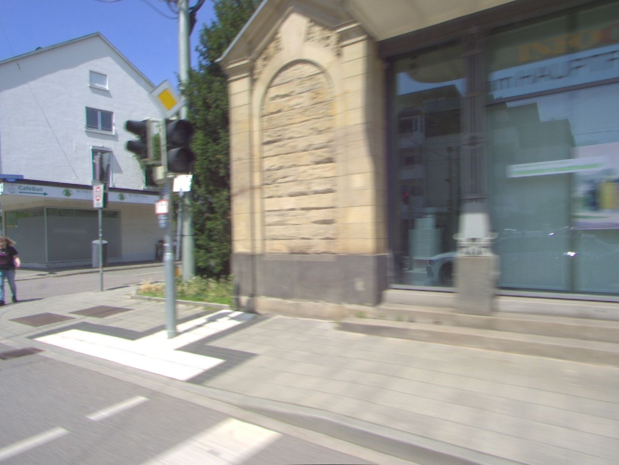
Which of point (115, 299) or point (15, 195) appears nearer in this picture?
point (115, 299)

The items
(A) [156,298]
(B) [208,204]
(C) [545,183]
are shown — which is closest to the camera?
(C) [545,183]

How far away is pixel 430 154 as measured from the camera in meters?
9.40

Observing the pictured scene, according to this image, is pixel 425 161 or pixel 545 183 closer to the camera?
pixel 545 183

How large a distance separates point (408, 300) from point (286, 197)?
2.62 meters

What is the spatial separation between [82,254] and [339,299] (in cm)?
1770

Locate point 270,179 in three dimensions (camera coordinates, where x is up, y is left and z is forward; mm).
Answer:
(885, 681, 6767)

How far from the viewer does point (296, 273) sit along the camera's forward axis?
636cm

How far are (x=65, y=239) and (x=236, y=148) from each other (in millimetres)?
15510

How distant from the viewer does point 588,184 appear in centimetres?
455

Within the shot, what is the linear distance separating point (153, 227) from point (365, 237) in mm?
19505

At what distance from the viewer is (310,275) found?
618 centimetres

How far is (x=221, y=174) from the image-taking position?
8.80 m

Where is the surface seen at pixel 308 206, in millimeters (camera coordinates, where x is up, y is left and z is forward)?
(406, 15, 6315)

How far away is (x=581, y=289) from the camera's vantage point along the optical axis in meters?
4.89

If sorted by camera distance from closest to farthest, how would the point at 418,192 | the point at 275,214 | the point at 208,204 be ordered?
the point at 275,214, the point at 208,204, the point at 418,192

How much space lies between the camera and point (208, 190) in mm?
8903

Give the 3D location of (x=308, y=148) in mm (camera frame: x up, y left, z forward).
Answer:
(1336, 12, 6332)

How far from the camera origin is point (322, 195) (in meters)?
6.16

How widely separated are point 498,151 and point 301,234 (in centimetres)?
324

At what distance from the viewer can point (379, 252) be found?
563 centimetres

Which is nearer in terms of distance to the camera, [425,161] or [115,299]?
[115,299]

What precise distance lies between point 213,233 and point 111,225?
13927 mm
